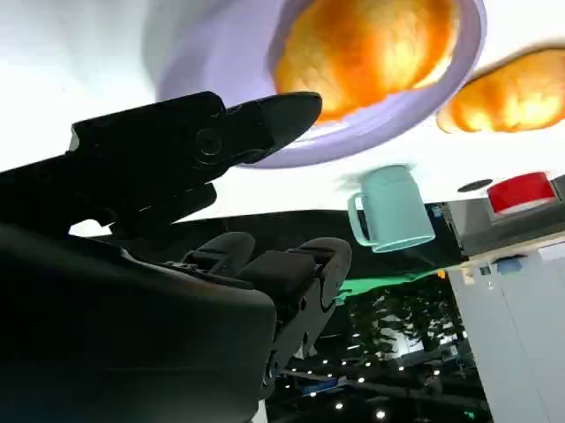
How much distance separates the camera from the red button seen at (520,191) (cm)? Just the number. 58.2
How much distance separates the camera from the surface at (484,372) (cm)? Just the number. 240.8
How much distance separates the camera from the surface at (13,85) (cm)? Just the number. 19.1
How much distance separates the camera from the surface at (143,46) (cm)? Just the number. 17.9
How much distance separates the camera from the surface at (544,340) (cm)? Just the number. 201.4
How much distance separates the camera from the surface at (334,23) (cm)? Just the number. 15.2
